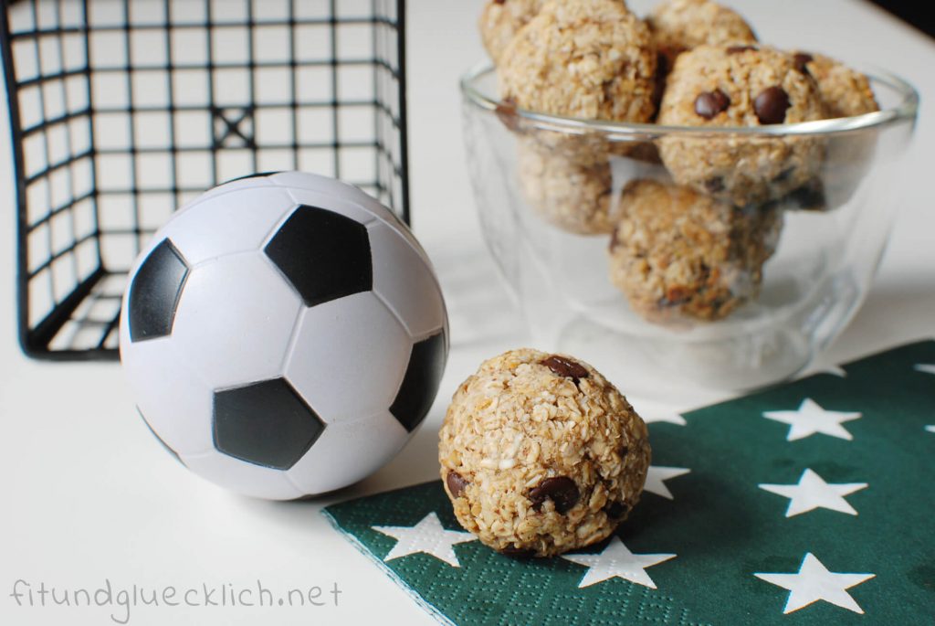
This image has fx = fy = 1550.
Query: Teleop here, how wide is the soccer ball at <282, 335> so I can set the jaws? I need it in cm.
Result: 6.5
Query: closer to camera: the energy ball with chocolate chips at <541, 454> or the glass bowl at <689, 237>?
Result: energy ball with chocolate chips
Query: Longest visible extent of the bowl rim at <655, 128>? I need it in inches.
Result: 4.1
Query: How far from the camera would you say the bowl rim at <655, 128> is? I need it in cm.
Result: 34.3
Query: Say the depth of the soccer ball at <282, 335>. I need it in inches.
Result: 12.0
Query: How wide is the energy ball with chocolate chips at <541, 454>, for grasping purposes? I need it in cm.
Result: 4.0
